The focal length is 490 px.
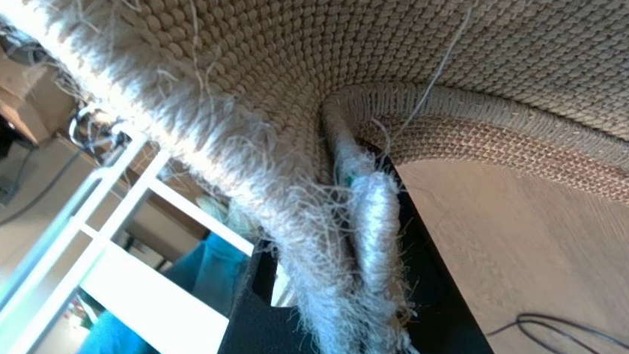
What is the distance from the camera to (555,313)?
0.759 m

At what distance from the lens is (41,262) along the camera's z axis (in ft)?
3.785

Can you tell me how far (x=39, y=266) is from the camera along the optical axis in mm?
1149

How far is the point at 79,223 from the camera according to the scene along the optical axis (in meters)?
1.194

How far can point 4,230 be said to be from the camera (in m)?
1.609

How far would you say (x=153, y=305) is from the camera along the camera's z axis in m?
1.180

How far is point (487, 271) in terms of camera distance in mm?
735

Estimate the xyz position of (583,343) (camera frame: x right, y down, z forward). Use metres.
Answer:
(0.440, 0.274, 0.820)

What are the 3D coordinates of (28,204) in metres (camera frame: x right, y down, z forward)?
(-1.007, 0.098, 1.659)

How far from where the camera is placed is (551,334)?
0.854 meters

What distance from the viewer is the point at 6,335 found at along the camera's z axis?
111.0cm

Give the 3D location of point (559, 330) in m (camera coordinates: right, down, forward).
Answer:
(0.398, 0.252, 0.815)
